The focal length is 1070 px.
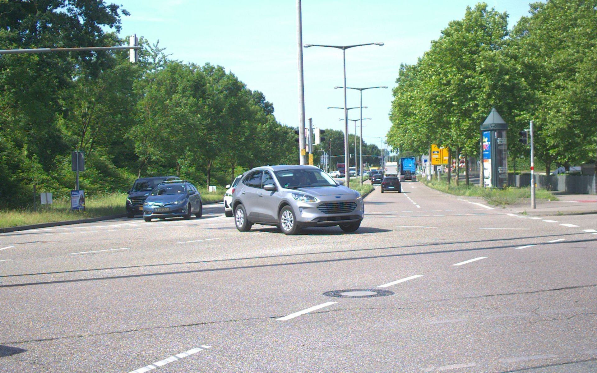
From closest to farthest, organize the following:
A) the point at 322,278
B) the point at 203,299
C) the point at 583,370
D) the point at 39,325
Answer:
the point at 583,370 < the point at 39,325 < the point at 203,299 < the point at 322,278

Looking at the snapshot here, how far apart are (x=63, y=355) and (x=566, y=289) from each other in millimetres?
6585

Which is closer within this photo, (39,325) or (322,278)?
(39,325)

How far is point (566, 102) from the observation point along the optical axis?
227 ft

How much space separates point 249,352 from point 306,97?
25611 millimetres

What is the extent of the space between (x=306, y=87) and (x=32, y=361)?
1025 inches

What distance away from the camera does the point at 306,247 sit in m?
20.9

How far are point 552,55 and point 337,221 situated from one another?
51.9m

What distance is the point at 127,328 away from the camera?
10.8 m

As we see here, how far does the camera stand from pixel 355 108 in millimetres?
70144

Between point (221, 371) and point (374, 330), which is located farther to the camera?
point (374, 330)

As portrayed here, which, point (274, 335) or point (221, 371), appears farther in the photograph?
point (274, 335)

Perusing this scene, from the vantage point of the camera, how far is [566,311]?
1114cm

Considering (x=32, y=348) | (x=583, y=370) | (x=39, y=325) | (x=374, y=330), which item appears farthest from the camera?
(x=39, y=325)

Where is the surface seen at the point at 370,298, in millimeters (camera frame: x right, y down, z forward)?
(881, 1362, 12641)

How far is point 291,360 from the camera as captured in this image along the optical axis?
8683 mm

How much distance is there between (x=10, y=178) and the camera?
55.2 m

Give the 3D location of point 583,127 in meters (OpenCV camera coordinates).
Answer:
(18.96, -3.64, 70.39)

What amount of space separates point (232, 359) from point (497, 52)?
6259cm

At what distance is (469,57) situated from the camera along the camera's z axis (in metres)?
73.0

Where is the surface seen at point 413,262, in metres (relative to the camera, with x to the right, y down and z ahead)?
(1.87, 1.28, 17.05)

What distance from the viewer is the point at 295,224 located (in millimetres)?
24965

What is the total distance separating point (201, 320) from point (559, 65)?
6372 cm
